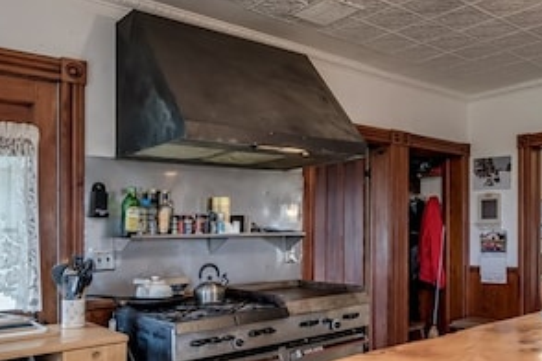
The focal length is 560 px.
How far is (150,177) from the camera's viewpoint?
3.50 meters

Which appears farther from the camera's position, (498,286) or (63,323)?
(498,286)

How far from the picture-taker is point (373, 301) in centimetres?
473

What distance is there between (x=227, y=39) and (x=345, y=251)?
87.3 inches

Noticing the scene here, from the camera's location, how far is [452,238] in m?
5.43

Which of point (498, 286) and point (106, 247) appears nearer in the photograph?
point (106, 247)

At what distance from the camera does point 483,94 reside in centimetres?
538

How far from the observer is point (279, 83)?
3557mm

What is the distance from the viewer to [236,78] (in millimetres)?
3351

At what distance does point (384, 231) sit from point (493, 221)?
1.23m

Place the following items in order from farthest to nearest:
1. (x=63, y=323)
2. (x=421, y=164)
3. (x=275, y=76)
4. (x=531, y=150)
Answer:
(x=421, y=164)
(x=531, y=150)
(x=275, y=76)
(x=63, y=323)

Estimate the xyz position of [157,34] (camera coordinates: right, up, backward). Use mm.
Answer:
(-603, 797, -3291)

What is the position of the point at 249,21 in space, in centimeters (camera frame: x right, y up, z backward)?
(-11, 102, -378)

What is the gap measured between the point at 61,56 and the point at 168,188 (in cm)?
92

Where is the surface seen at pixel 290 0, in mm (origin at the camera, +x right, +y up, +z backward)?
(136, 1053, -3429)

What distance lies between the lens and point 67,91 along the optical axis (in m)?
3.25

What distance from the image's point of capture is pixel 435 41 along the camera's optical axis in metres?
4.00

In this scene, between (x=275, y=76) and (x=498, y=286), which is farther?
(x=498, y=286)

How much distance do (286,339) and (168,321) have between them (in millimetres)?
686

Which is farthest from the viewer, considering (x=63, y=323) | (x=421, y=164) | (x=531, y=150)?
(x=421, y=164)

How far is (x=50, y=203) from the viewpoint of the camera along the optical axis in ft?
10.3

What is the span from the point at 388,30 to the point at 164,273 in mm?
2168

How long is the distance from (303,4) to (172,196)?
141 centimetres
